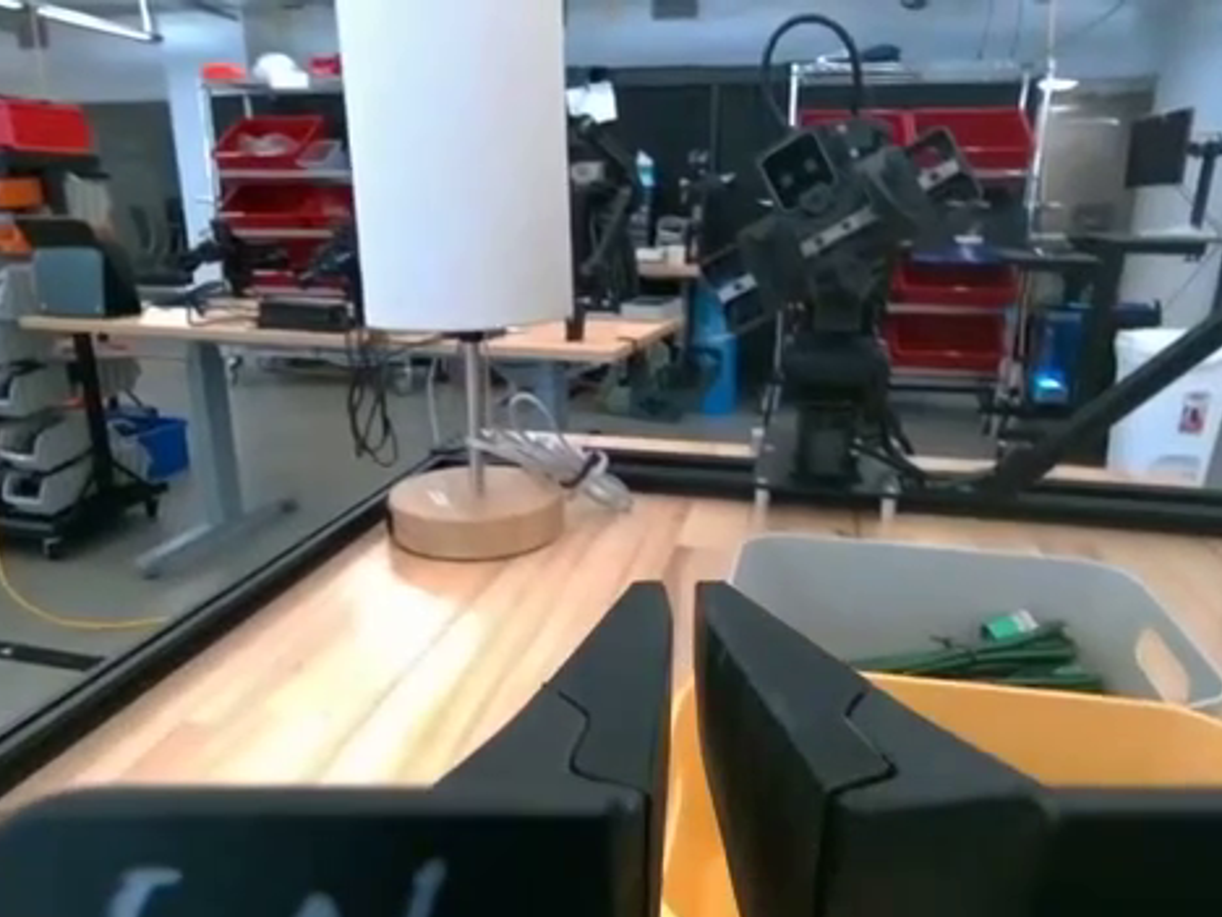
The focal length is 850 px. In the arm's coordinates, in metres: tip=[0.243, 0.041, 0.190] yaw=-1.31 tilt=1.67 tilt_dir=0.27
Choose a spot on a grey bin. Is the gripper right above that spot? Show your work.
Grey bin: pixel (876, 596)
Where the gripper would land: below the image
Offset right in the image ~ 0.135 m
Offset up in the image ~ 0.326 m
Image right, in the arm's axes = (cos(yaw), sin(yaw)) = (cos(-1.31), sin(-1.31)) = (0.258, -0.966)
Image up, in the arm's axes = (-sin(yaw), cos(yaw)) = (0.966, 0.258)
Move = offset right * image right + offset up * image up = 0.135 * (0.258, -0.966) + 0.326 * (0.966, 0.258) = (0.350, -0.046) m
Target = tip + move = (0.243, 0.041) + (0.350, -0.046) = (0.593, -0.005) m
Distance to move = sqrt(0.350**2 + (-0.046)**2) = 0.353 m
Lined up (within 0.02 m)? 0.353 >= 0.02, so no
